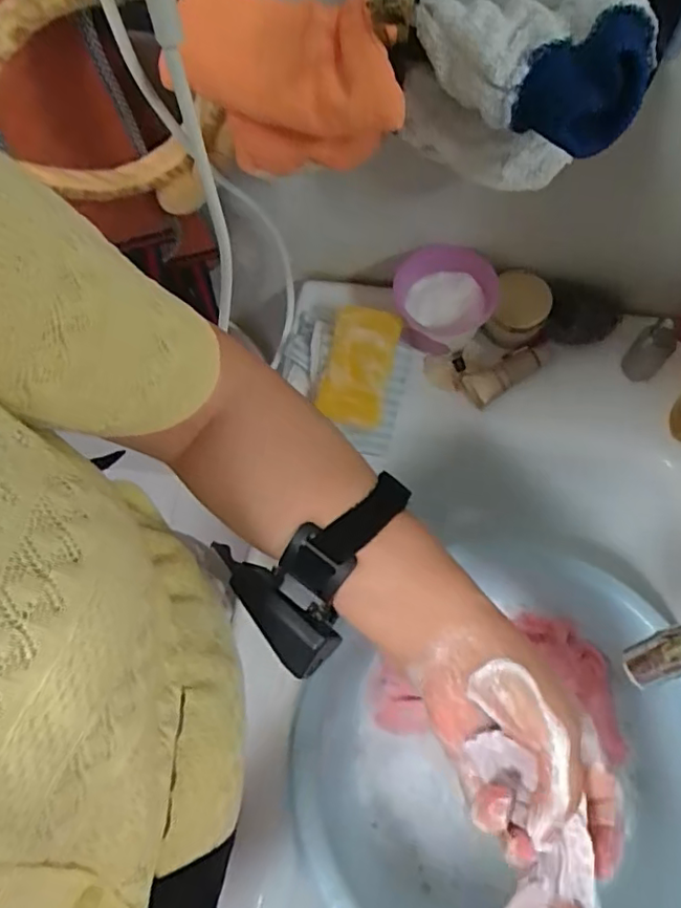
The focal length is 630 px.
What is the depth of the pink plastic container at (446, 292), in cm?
56.2
